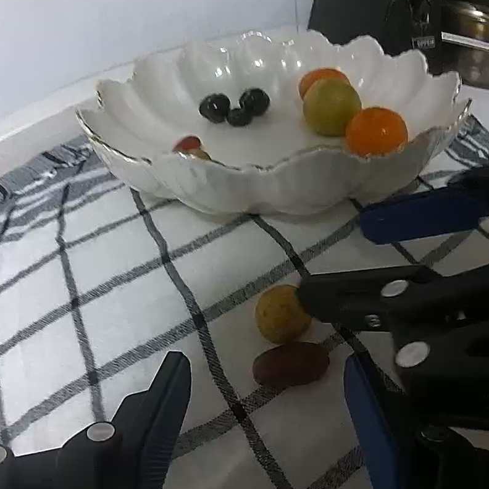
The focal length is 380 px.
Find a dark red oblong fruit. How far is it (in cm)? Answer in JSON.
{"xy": [290, 364], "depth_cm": 15.3}
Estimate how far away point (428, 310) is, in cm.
8.4
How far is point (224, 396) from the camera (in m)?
0.157
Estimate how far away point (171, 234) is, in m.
0.235
